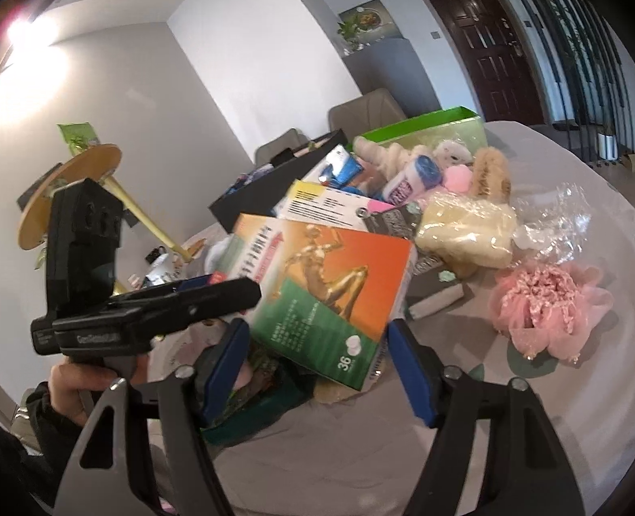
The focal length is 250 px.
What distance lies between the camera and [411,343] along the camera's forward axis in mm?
92

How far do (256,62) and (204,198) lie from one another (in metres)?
0.950

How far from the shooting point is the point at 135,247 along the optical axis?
2.939 feet

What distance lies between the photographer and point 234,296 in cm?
12.2

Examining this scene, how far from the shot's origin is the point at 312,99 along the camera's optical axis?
4.182 feet

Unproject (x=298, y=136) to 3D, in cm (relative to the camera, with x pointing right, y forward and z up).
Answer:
(-11.9, 140.2, 75.2)

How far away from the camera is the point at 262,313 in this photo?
0.132 meters

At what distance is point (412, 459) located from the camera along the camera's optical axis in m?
0.100

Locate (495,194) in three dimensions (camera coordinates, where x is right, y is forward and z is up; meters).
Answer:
(0.144, 0.157, 0.051)

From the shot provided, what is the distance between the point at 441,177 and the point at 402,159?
5.9 cm

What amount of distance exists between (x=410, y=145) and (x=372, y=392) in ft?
1.149

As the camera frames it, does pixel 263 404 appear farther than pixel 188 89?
No

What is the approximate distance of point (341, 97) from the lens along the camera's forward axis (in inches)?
48.07

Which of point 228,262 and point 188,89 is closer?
point 228,262

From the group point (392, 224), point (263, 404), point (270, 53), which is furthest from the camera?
point (270, 53)

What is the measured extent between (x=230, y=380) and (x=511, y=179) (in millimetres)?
368

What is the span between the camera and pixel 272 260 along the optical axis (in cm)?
14.2

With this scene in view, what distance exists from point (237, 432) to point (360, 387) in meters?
0.131

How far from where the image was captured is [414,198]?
0.252 metres

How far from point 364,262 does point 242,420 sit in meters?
0.154

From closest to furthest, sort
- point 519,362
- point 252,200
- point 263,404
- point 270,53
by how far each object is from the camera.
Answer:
point 519,362
point 263,404
point 252,200
point 270,53

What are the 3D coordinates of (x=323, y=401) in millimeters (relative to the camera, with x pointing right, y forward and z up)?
(4, 152, -100)

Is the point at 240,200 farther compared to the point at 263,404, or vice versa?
the point at 240,200
